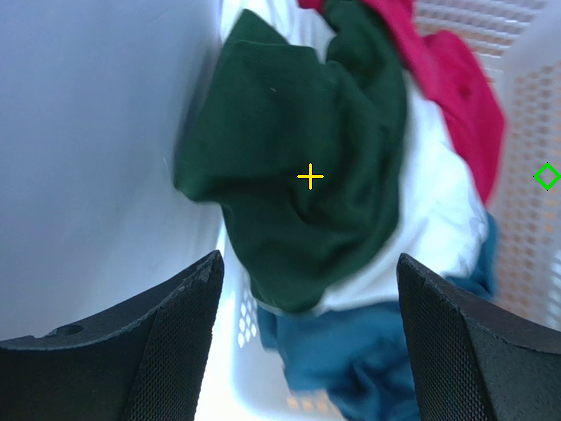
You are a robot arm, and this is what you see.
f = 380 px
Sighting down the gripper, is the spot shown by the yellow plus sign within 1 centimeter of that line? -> no
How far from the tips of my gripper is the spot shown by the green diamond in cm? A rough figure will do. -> Roughly 26 centimeters.
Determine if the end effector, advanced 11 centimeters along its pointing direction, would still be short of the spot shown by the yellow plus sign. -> no
